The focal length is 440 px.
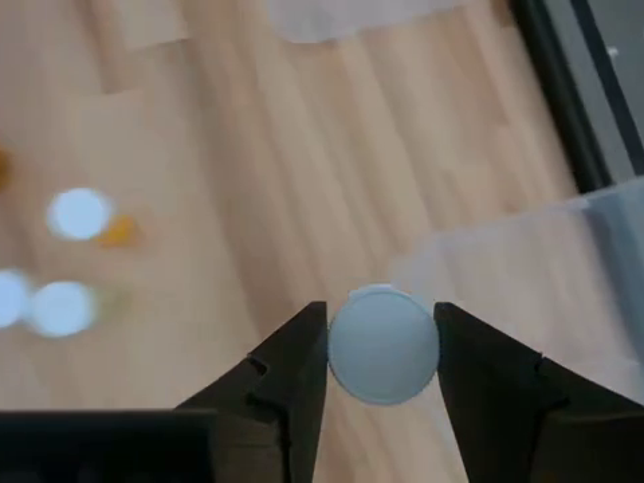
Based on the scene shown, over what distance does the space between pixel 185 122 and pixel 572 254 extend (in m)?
0.308

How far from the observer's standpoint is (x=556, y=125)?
346 mm

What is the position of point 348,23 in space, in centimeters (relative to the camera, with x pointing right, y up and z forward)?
(2.0, 16.3, 32.3)

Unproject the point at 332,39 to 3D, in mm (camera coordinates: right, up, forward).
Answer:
(8, 149, 319)

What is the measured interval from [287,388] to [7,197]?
0.284m

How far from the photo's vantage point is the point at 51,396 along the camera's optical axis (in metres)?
0.265

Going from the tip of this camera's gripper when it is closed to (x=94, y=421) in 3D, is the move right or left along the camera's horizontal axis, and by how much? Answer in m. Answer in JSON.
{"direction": "left", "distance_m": 0.034}

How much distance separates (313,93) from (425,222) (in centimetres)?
12.4

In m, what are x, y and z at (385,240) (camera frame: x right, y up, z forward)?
(0.046, 0.000, 0.312)

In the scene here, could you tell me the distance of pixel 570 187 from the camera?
343mm

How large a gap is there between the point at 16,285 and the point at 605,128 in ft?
1.328

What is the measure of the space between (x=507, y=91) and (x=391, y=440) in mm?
282

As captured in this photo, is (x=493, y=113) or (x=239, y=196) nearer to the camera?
(x=239, y=196)

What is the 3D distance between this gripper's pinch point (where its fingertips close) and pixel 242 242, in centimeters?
19.9

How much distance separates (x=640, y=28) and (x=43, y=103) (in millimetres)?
1849

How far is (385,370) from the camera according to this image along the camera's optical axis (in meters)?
0.099

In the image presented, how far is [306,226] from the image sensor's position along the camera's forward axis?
0.993 ft

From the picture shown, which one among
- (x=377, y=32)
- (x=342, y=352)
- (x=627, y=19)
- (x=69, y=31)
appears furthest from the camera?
(x=627, y=19)

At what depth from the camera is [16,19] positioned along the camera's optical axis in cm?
28.3

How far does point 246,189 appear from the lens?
11.74 inches

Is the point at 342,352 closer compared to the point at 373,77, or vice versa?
the point at 342,352

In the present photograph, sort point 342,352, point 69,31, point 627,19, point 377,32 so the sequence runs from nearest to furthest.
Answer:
1. point 342,352
2. point 69,31
3. point 377,32
4. point 627,19

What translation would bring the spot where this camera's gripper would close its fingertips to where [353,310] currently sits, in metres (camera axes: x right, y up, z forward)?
(-0.009, 0.003, -0.008)

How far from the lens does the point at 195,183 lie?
0.960 feet

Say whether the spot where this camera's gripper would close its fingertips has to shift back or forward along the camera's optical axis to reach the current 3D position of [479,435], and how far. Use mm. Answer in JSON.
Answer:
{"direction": "back", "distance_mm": 31}

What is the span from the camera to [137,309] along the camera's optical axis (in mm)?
279

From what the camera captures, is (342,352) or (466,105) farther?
(466,105)
